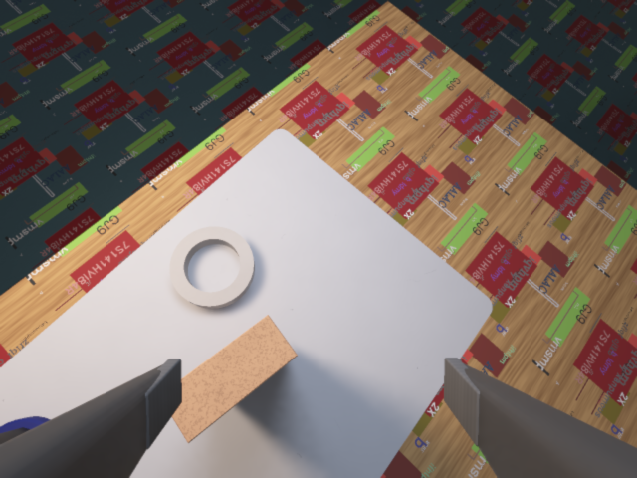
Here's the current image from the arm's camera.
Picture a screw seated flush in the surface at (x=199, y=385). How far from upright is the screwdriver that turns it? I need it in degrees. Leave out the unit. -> 0
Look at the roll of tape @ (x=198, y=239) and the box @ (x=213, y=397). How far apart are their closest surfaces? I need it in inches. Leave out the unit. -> 2.7
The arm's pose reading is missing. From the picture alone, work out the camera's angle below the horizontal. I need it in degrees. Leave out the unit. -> 70
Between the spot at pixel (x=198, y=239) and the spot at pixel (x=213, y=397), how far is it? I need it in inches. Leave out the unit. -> 11.6
